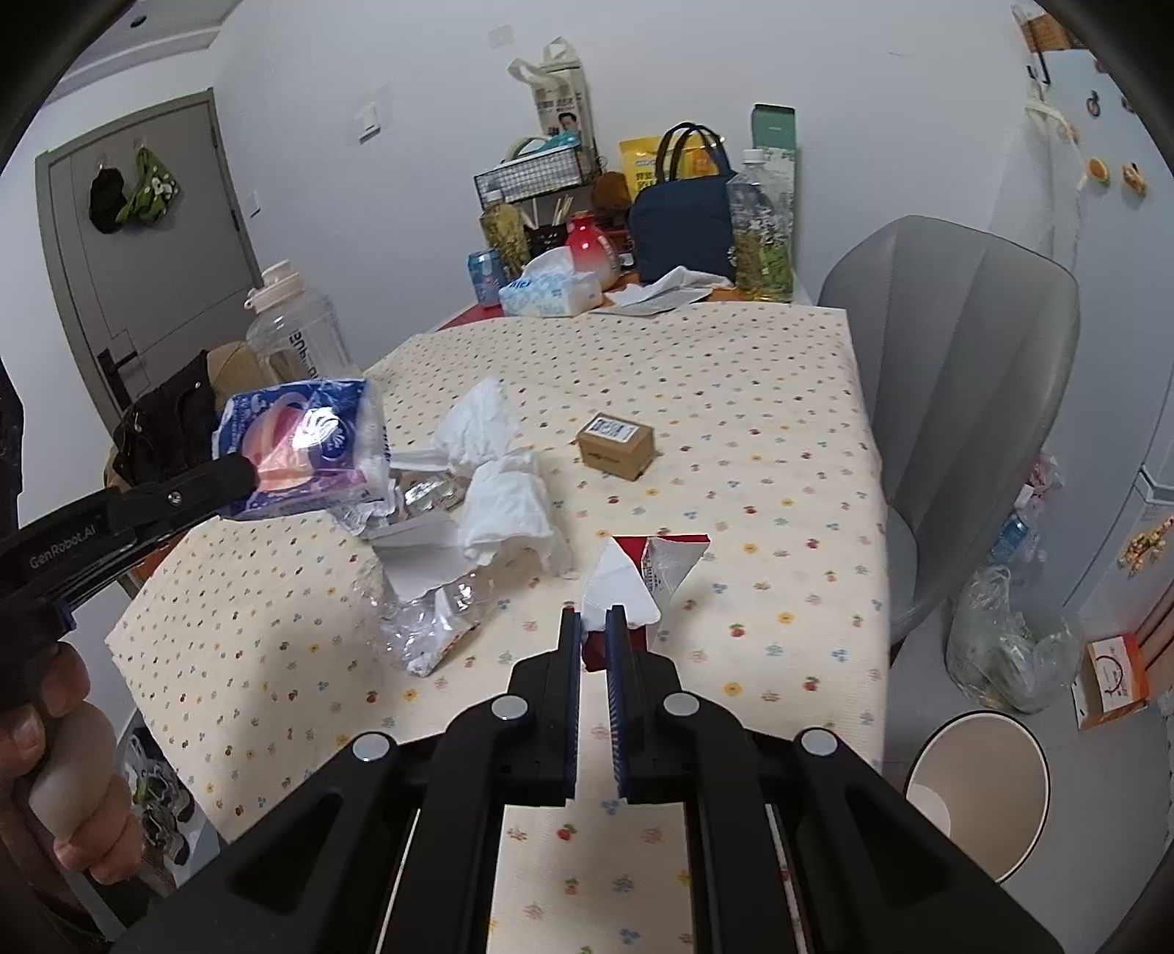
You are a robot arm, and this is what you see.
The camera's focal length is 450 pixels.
5.6 cm of clearance, enough for the small cardboard box at pixel (613, 445)? Write 1 for yes and 0 for no.
1

wondering how long the small cardboard box at pixel (613, 445) is
I need it in centimetres.
5.6 cm

Find the depth of the small cardboard box at pixel (613, 445). I need it in centimetres.
29.9 cm

